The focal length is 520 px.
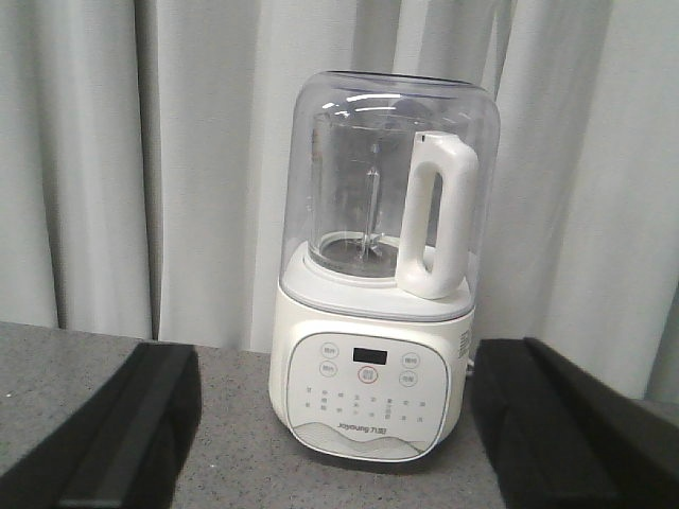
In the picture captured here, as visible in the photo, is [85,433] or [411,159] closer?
[85,433]

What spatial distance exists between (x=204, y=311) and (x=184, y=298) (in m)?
0.031

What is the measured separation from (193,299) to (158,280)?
55mm

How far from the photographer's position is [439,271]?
1.560 feet

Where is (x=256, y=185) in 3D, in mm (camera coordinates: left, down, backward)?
(101, -65, -650)

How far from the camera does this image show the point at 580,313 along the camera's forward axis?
2.144 feet

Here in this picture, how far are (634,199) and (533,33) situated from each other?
0.224 m

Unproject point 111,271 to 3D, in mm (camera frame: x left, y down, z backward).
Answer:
(292, 45, -685)

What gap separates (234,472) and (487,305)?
1.148 feet

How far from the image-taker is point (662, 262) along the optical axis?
0.612 meters

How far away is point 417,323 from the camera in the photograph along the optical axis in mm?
464

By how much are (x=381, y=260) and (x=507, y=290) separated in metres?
0.208

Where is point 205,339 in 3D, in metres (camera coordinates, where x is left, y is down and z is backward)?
(0.177, 0.137, -0.704)

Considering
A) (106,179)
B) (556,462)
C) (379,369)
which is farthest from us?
(106,179)

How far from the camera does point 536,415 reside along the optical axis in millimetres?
83

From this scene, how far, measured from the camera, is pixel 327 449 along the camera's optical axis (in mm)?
502

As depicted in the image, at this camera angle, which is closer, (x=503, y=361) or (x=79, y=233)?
(x=503, y=361)

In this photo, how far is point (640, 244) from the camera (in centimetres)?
61.4

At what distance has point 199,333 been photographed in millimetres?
701

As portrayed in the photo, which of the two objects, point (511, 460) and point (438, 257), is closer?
point (511, 460)

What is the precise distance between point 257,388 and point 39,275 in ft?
1.094

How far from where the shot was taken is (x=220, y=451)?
529 millimetres

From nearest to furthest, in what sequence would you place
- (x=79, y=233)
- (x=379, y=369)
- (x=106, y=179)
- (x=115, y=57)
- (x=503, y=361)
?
(x=503, y=361) → (x=379, y=369) → (x=115, y=57) → (x=106, y=179) → (x=79, y=233)
